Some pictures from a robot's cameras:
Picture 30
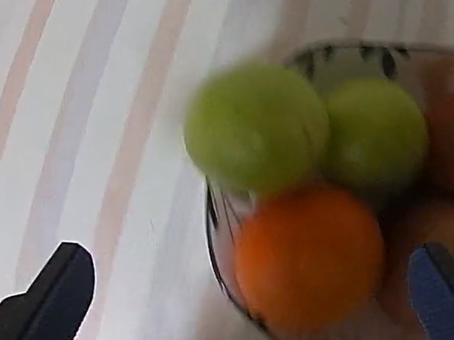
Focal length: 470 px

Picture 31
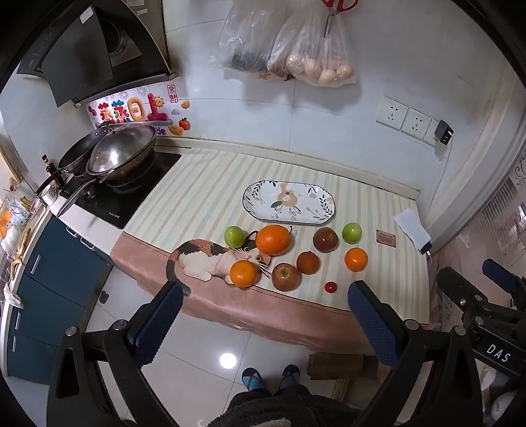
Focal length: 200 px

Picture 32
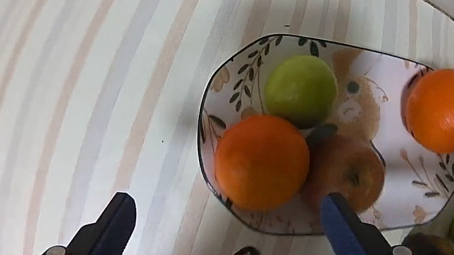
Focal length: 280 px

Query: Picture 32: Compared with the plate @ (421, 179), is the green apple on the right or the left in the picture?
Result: left
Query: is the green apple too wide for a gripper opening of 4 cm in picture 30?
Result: yep
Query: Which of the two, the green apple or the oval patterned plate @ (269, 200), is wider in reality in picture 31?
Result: the oval patterned plate
